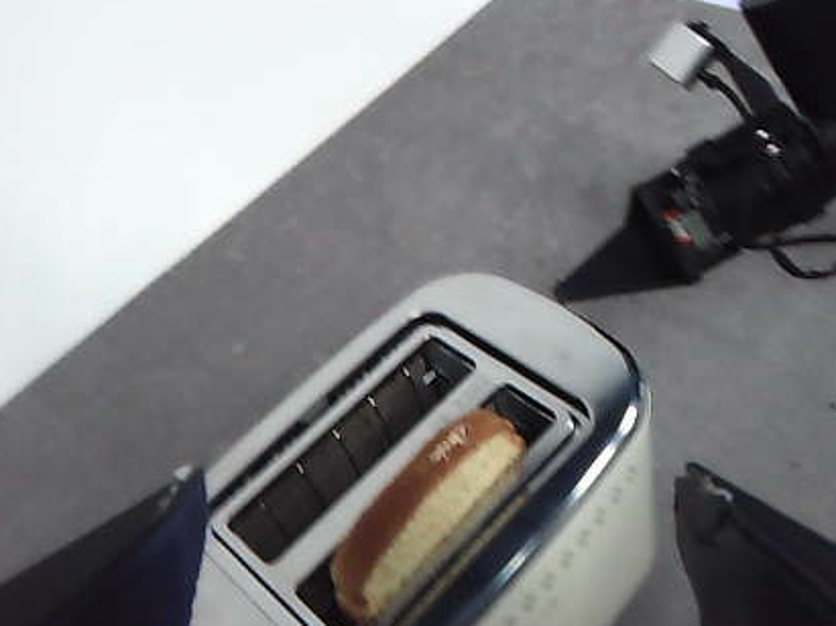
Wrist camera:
Estimate the camera's range to the bread at [428, 515]. A rough figure will do.
=> approx. 38 cm
What would the bread at [428, 515] measure tip to tip? A rough figure will do.
=> approx. 11 cm
